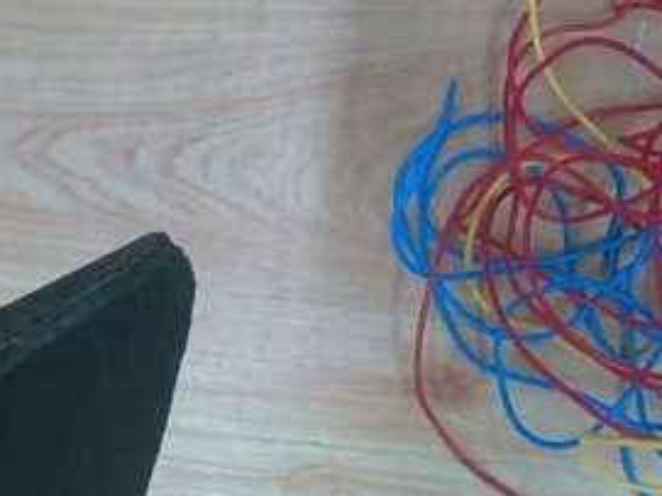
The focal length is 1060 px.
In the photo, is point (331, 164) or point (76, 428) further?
point (331, 164)

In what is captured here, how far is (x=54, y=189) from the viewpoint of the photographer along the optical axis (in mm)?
302

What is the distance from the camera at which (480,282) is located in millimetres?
291

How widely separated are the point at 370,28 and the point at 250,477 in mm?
129

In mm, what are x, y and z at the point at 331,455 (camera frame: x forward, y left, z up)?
(307, -1, -57)

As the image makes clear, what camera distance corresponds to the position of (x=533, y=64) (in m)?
0.281

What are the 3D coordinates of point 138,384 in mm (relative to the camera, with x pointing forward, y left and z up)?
(136, 23, -16)

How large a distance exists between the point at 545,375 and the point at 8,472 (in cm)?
20.5

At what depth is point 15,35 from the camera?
0.296 metres

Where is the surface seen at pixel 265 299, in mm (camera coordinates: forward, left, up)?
(301, 17, -13)

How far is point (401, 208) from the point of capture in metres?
0.291

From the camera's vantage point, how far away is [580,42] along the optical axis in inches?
10.89

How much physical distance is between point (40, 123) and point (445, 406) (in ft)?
0.444

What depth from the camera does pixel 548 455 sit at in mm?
300

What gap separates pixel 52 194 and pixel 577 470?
164 millimetres

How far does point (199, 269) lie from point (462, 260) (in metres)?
0.072

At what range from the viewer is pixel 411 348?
0.299 metres

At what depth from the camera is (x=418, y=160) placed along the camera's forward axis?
0.288 m

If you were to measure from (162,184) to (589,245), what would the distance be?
0.387ft
